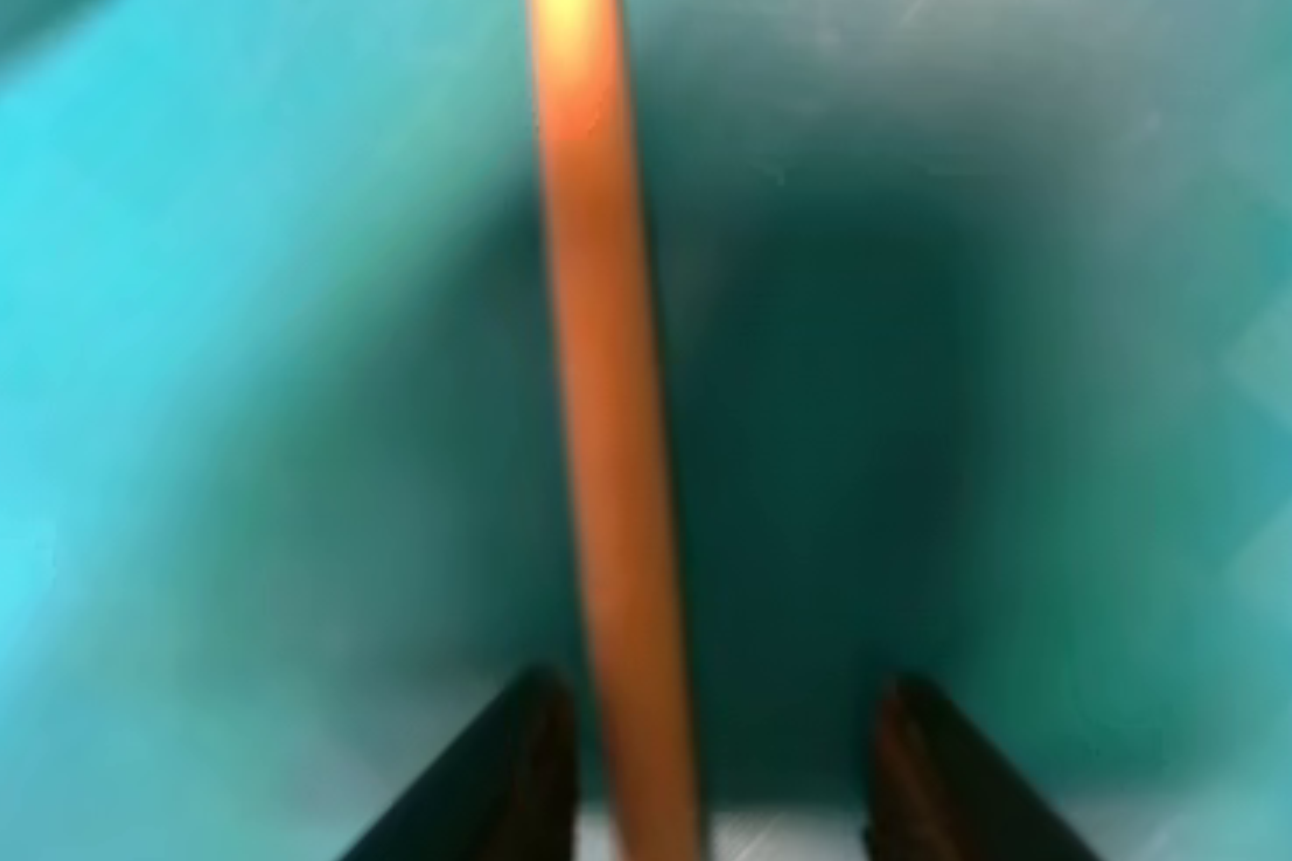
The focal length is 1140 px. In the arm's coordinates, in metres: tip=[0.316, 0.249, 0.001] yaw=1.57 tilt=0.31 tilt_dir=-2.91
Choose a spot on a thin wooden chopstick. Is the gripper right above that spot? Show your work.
Thin wooden chopstick: pixel (593, 187)
Going straight down, the gripper lands at: (718, 723)
Error right in the image ~ -0.010 m
Error up in the image ~ 0.045 m
Image right, in the arm's axes = (cos(yaw), sin(yaw)) = (cos(1.57), sin(1.57)) = (0.001, 1.000)
Image up, in the arm's axes = (-sin(yaw), cos(yaw)) = (-1.000, 0.001)
Move = error right * image right + error up * image up = -0.010 * (0.001, 1.000) + 0.045 * (-1.000, 0.001) = (-0.045, -0.010) m
New position = tip + move = (0.316, 0.249) + (-0.045, -0.010) = (0.271, 0.239) m
Distance to move = sqrt((-0.045)**2 + (-0.010)**2) = 0.046 m
Lined up (within 0.02 m)? 0.046 >= 0.02, so no
